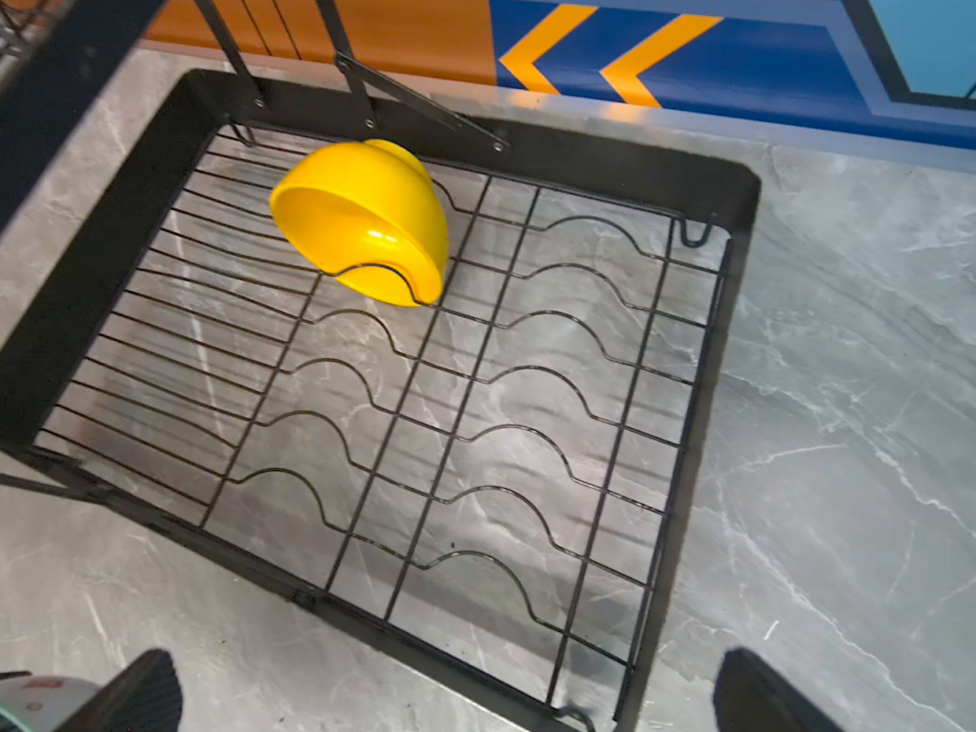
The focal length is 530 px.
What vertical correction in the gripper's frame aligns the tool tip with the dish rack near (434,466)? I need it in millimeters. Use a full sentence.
The TCP, moving up or down in the gripper frame to center on the dish rack near (434,466), needs to go 108 mm down.

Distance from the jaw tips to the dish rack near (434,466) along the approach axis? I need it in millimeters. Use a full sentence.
The dish rack near (434,466) lies ahead of the gripper tips, along the gripper axis, by 209 mm.

